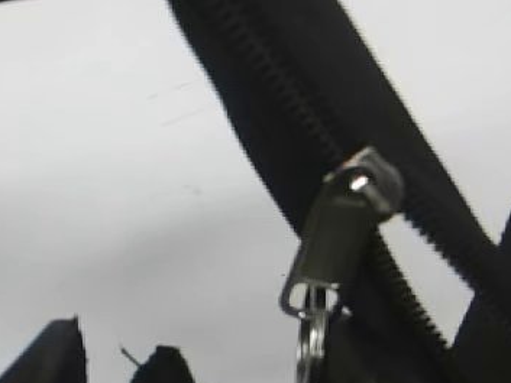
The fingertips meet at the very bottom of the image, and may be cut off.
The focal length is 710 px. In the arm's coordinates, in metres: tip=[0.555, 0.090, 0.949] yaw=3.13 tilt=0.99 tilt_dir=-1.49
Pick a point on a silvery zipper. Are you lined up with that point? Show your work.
Silvery zipper: pixel (335, 227)
Going straight down, the gripper lands at: (200, 376)
Offset right in the picture ≈ 0.022 m
Offset up in the picture ≈ 0.008 m
Picture right, in the arm's axes = (cos(yaw), sin(yaw)) = (cos(3.13), sin(3.13)) = (-1.000, 0.012)
Picture up, in the arm's axes = (-sin(yaw), cos(yaw)) = (-0.012, -1.000)
Move = offset right × picture right + offset up × picture up = 0.022 × (-1.000, 0.012) + 0.008 × (-0.012, -1.000) = (-0.022, -0.008) m
Goal = tip + move = (0.555, 0.090) + (-0.022, -0.008) = (0.533, 0.082) m
Length of the move = √((-0.022)² + (-0.008)²) = 0.023 m
Lined up (within 0.02 m)? 0.023 ≥ 0.02, so no
